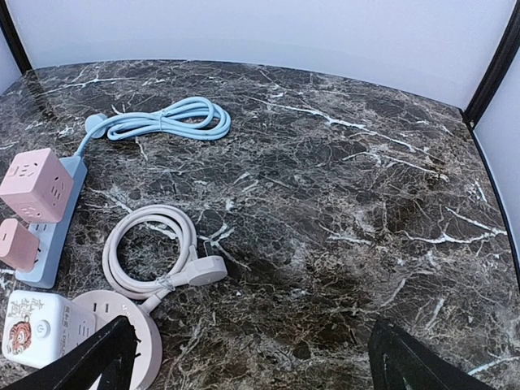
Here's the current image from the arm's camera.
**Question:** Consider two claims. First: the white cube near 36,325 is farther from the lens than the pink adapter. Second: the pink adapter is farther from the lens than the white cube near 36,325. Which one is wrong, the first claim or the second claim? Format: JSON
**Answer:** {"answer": "the first claim"}

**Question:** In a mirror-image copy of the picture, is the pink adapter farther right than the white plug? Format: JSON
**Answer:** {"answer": "yes"}

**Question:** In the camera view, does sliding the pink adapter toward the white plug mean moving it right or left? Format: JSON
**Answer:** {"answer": "right"}

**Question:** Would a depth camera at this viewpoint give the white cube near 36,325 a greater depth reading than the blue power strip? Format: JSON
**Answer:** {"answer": "no"}

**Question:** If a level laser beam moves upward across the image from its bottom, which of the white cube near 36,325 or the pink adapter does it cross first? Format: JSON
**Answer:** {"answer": "the white cube"}

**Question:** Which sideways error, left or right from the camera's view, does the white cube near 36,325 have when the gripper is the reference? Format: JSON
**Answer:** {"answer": "left"}

